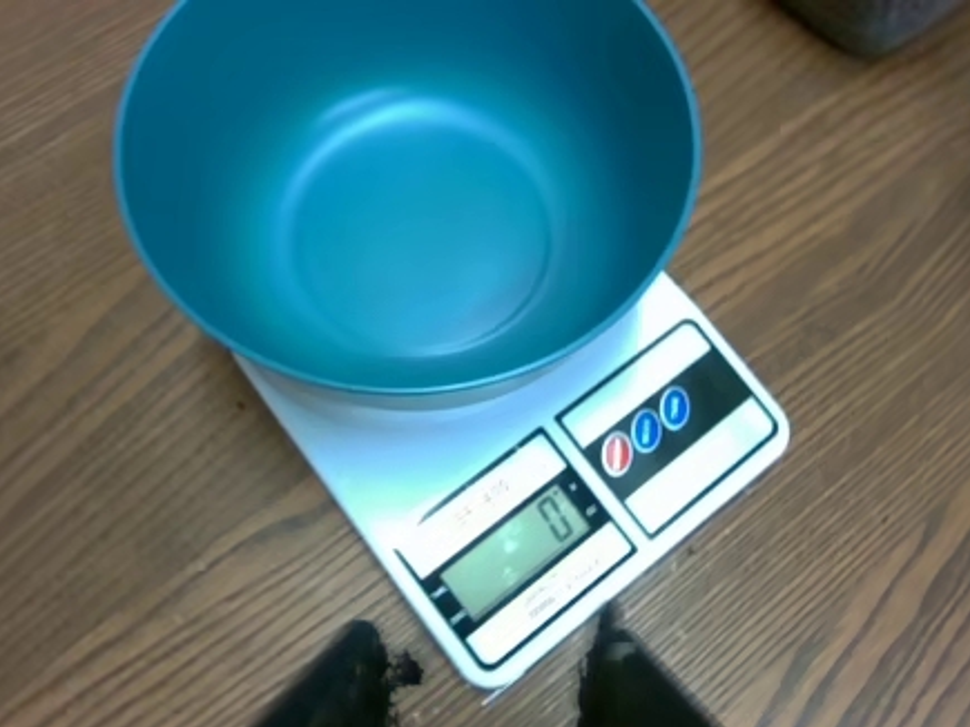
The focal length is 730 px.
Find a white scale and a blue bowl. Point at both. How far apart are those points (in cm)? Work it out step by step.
White scale: pixel (522, 493), depth ~ 25.6 cm
Blue bowl: pixel (409, 163), depth ~ 27.2 cm
Difference in the image plane ~ 12.9 cm
Depth difference = 27.2 - 25.6 = 1.6 cm
Total distance = sqrt(difference in the image plane**2 + depth difference**2) = sqrt(12.9**2 + 1.6**2) = 13.0 cm
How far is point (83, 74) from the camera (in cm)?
33.3
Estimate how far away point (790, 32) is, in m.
0.353
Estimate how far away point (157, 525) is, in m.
0.268
